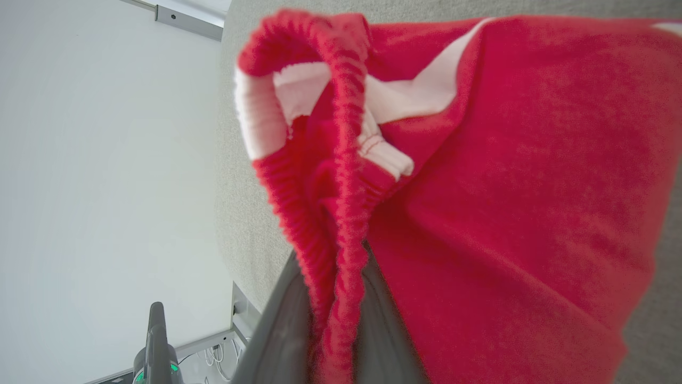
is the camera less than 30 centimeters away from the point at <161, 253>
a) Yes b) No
b)
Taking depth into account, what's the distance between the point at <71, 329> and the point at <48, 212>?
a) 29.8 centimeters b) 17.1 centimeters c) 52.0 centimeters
a)
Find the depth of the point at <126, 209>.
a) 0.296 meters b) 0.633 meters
b)
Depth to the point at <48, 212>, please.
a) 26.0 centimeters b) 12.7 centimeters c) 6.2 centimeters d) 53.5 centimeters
d)
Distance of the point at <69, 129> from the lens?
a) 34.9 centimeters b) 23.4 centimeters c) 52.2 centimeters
c)
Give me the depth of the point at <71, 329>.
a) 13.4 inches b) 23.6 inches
b)
